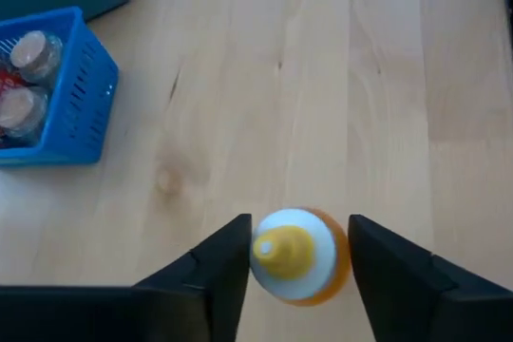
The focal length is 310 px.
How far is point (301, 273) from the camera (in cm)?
8.5
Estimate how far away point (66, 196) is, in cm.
24.6
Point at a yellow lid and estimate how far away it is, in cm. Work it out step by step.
Location: (283, 246)
Opposite edges: (258, 261), (313, 245)
Size in the image = √((313 − 258)² + (261 − 245)²) = 57 px
Physical size ≈ 1.6 cm
Depth = focal length × physical size / size in the image = 310 × 1.6 / 57 = 8.7 cm
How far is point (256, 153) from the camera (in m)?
0.211
